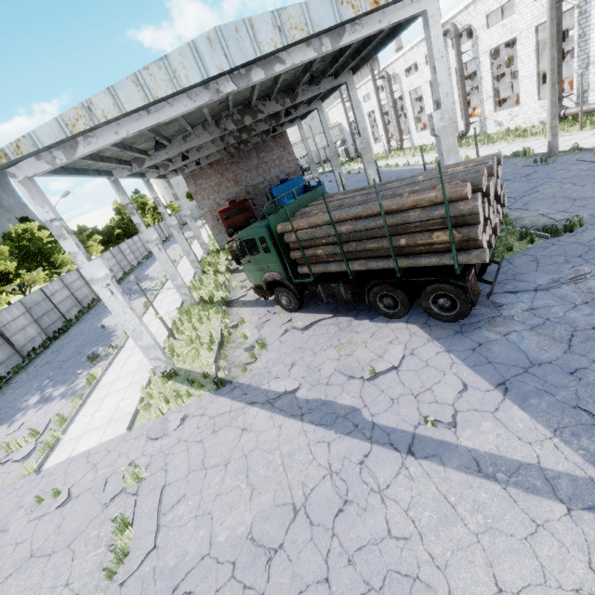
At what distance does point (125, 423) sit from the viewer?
32.0ft

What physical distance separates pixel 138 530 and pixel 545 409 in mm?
8198

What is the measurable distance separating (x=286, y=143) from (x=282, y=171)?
8.18 ft

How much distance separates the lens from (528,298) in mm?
7766

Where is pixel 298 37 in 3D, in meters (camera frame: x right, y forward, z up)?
(0.04, 8.23, 7.19)

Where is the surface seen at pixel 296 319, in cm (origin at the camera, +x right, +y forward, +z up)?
(-5, 1138, -84)

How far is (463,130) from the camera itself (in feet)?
104

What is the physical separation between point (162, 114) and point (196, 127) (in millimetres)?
7041

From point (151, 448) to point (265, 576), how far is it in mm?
5039

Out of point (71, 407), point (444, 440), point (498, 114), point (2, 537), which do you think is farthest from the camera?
point (498, 114)

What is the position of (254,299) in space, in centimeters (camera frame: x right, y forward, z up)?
(-217, 1495, -12)

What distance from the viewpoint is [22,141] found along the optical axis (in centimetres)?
790

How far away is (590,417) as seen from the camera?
4867 mm

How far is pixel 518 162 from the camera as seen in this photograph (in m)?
18.3

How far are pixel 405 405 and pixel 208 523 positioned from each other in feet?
15.0

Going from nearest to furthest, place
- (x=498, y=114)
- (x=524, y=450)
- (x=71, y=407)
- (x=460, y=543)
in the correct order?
(x=460, y=543), (x=524, y=450), (x=71, y=407), (x=498, y=114)

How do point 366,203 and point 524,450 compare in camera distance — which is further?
point 366,203

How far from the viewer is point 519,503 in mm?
4273

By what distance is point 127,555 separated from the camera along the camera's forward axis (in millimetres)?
5758

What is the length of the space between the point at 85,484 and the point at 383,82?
53.8 meters

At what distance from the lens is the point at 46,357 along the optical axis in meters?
20.0

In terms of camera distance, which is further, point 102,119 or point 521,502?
point 102,119

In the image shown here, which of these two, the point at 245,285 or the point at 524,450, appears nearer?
the point at 524,450
